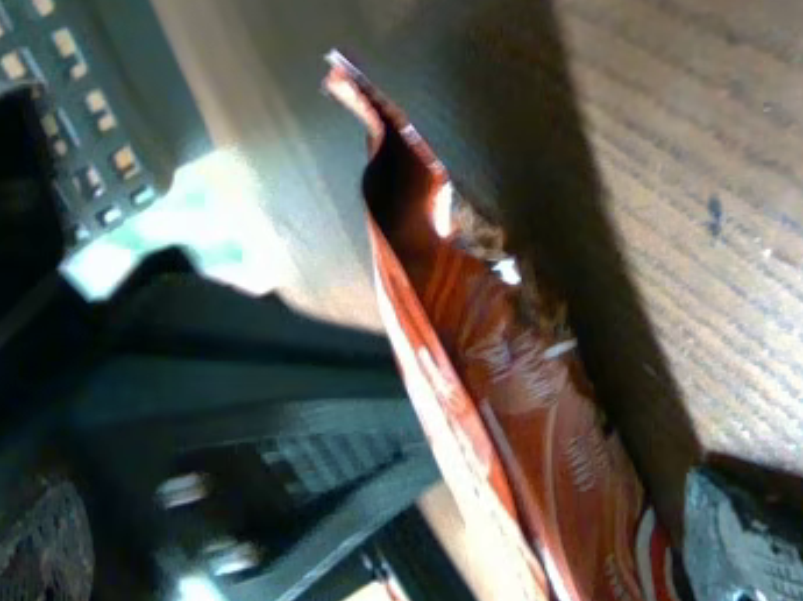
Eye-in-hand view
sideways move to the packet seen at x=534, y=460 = 1.9 cm to the right
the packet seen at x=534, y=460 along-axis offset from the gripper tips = 0.6 cm
